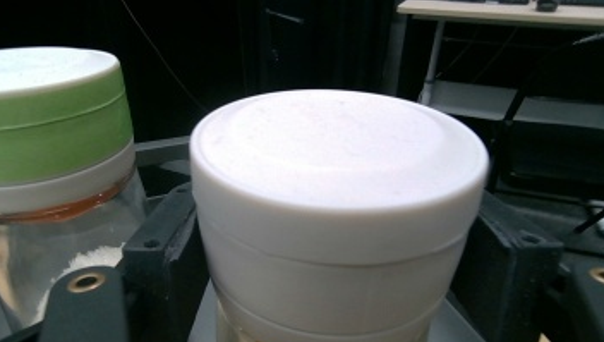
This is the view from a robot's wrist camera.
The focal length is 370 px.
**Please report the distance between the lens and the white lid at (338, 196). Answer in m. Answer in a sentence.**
The depth is 0.05 metres.

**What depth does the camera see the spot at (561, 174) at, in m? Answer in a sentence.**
I'd say 1.04 metres.

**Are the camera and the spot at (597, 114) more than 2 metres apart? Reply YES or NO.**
NO

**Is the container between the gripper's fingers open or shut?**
Shut

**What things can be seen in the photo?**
A white-lidded container between dark gripper fingers, a clear jar with a green-banded lid, and a table in the background.

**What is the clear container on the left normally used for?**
Storing food or dry goods

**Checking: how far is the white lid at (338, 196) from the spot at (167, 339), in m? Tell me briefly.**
Close to 0.04 metres.

